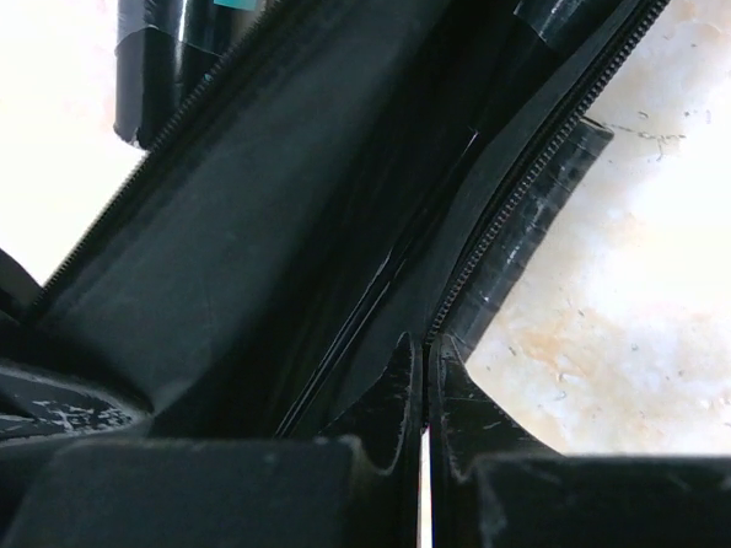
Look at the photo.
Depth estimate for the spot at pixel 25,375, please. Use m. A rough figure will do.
Looks like 0.16 m.
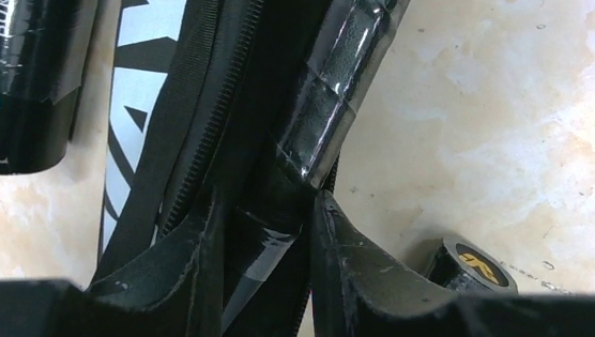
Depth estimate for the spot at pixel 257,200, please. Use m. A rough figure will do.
Looks like 0.13 m.
